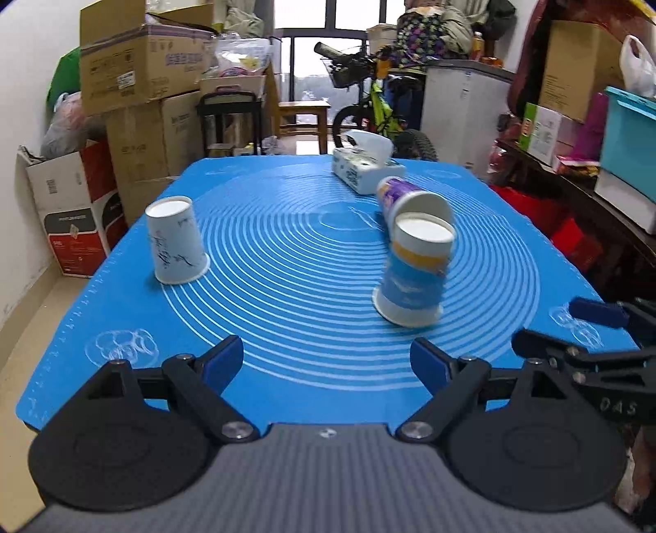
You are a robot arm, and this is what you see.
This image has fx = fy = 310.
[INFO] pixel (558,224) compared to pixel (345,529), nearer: pixel (345,529)
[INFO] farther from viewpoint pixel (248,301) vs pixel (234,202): pixel (234,202)
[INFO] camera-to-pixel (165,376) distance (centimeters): 8.2
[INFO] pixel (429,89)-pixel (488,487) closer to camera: pixel (488,487)
